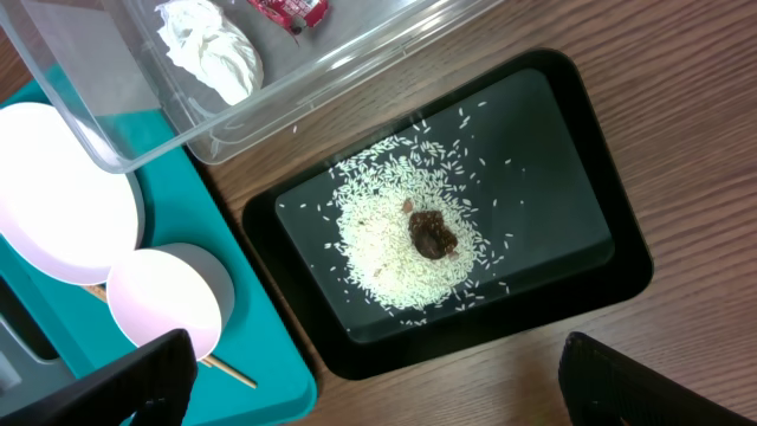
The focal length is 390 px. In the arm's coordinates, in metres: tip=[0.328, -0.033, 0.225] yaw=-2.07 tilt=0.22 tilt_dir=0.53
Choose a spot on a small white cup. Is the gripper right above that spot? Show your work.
Small white cup: at (169, 282)
Going straight down, the gripper lands at: (430, 167)
Error right in the picture: about -0.253 m
Error up in the picture: about -0.123 m
Picture right, in the arm's axes = (cos(yaw), sin(yaw)) = (cos(-2.07), sin(-2.07)) = (-0.479, -0.878)
Picture up, in the arm's axes = (-sin(yaw), cos(yaw)) = (0.878, -0.479)
Move = error right * picture right + error up * picture up = -0.253 * (-0.479, -0.878) + (-0.123) * (0.878, -0.479) = (0.013, 0.281) m
Target = tip + move = (0.328, -0.033) + (0.013, 0.281) = (0.341, 0.248) m
Length of the move = sqrt(0.013^2 + 0.281^2) = 0.281 m
Lined up (within 0.02 m)? 0.281 >= 0.02, so no
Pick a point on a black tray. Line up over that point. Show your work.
Black tray: at (574, 268)
Going straight down, the gripper lands at: (430, 167)
Error right in the picture: about 0.120 m
Error up in the picture: about -0.077 m
Picture right, in the arm's axes = (cos(yaw), sin(yaw)) = (cos(-2.07), sin(-2.07)) = (-0.479, -0.878)
Picture up, in the arm's axes = (-sin(yaw), cos(yaw)) = (0.878, -0.479)
Move = error right * picture right + error up * picture up = 0.120 * (-0.479, -0.878) + (-0.077) * (0.878, -0.479) = (-0.125, -0.068) m
Target = tip + move = (0.328, -0.033) + (-0.125, -0.068) = (0.203, -0.101) m
Length of the move = sqrt((-0.125)^2 + (-0.068)^2) = 0.142 m
Already lined up (within 0.02 m)? 0.142 >= 0.02, so no
